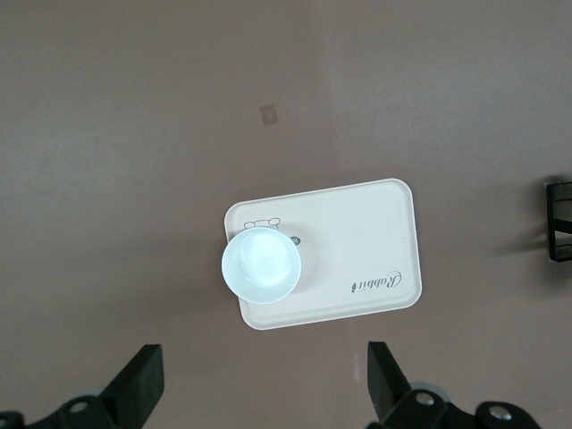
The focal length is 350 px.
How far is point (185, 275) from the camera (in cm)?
57.9
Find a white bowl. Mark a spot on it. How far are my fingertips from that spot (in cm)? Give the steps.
Where the fingertips would meet: pixel (267, 349), depth ≈ 16.4 cm
White bowl: pixel (261, 264), depth ≈ 56.1 cm
Forward = object depth − fingertip depth = 56.1 − 16.4 = 39.7 cm
Right of the fingertips ≈ -3.4 cm
Down from the fingertips ≈ 1.2 cm
Distance = √(forward² + right² + down²) = √(39.7² + (-3.4)² + 1.2²) = 39.9 cm
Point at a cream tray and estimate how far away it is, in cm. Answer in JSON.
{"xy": [366, 242], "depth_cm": 57.2}
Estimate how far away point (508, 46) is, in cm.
53.2
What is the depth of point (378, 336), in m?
0.596
